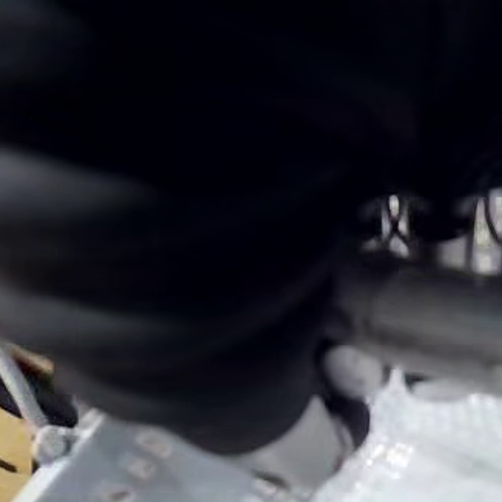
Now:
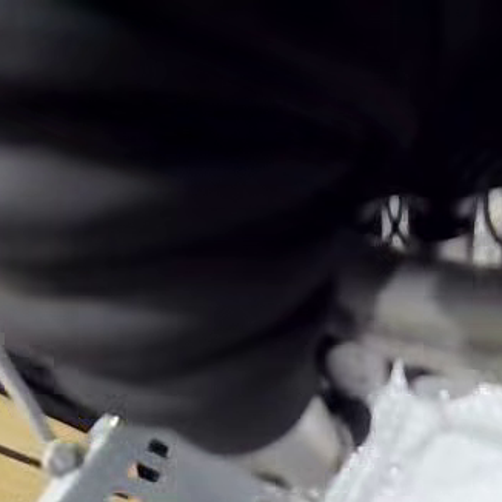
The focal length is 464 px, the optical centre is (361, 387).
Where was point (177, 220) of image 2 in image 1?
on the gripper
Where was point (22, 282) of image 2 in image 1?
on the gripper
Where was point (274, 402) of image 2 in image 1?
on the gripper
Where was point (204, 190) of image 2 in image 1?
on the gripper
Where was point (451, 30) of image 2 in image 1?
on the gripper
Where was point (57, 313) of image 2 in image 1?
on the gripper
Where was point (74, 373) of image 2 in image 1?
on the gripper
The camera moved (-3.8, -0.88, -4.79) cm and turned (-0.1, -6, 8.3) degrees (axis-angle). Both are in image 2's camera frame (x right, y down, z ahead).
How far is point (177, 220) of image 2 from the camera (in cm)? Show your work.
Same point in image 1: it moves with the camera, so can't triangulate
Estimated depth ~ 5.0 cm
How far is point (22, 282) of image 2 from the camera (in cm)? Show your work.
Same point in image 1: it moves with the camera, so can't triangulate
Estimated depth ~ 5.4 cm
